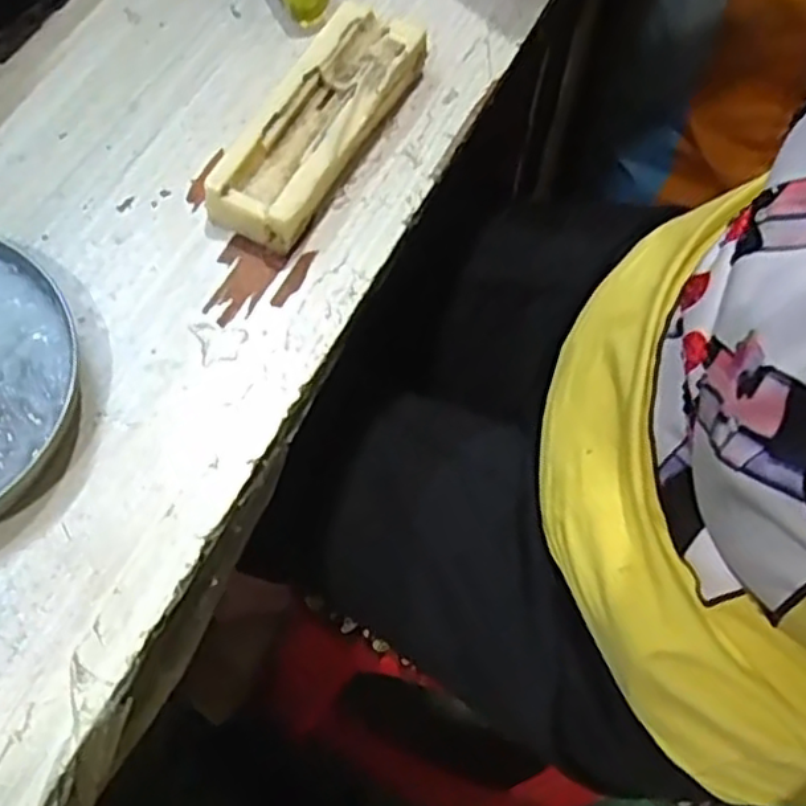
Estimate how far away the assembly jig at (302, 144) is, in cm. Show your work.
Endpoints: (392, 20), (234, 234)
Real span ≈ 12.4 cm
Span in the image = √((392 - 234)² + (234 - 20)²) = 266 px
Focal length ≈ 830 px
Depth = focal length · real span / span in the image = 830 · 12.4 / 266 = 38.7 cm
